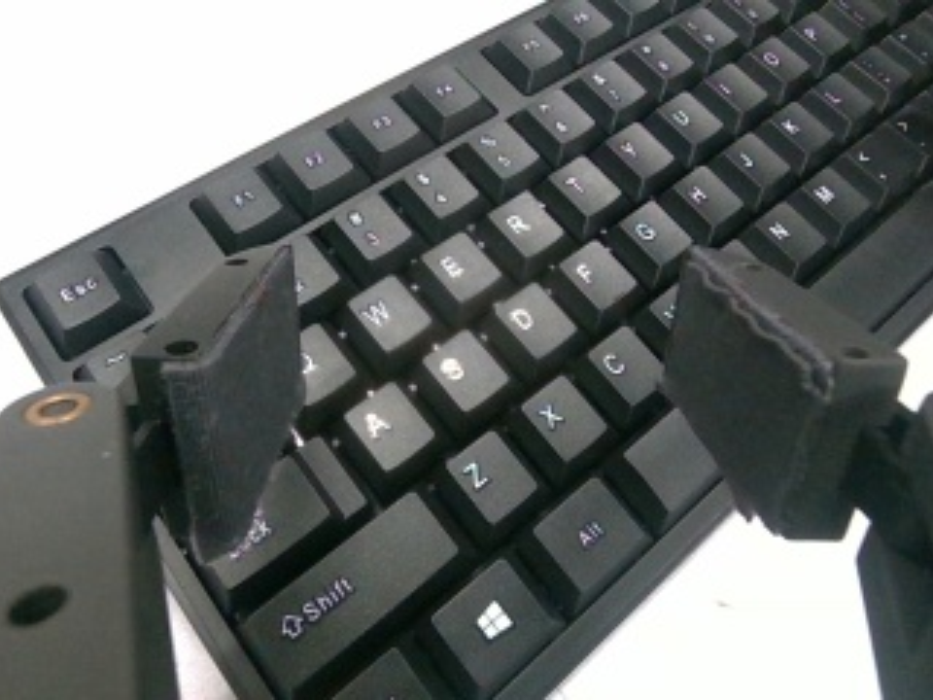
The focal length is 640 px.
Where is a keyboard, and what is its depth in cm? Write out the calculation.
Pixel: (491, 199)
Edge pixels: (455, 49), (705, 533)
Span in the image = sqrt((705 - 455)^2 + (533 - 49)^2) = 545 px
True span ≈ 13.1 cm
Depth = focal length * true span / span in the image = 640 * 13.1 / 545 = 15.4 cm
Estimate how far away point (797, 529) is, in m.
0.074
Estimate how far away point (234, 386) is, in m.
0.079
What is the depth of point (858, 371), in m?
0.067
